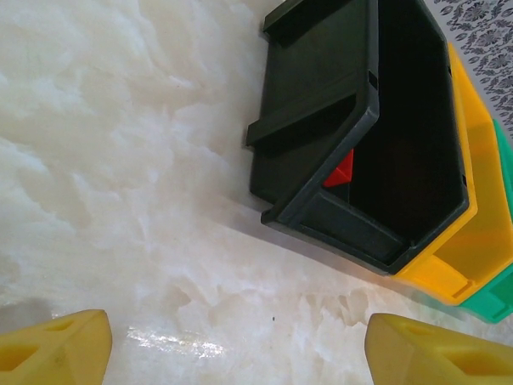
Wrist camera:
<question>Suppose the orange-yellow container seen at (460, 261) and a cup placed at the exact middle of the image trade positions. Which way does the cup travel, left or right?</question>
<answer>right</answer>
<question>Imagine wiping the image blank with a sideways stroke beginning at the right border. Does the black container seen at (358, 80) vanish ahead of the centre point?</question>
<answer>yes</answer>
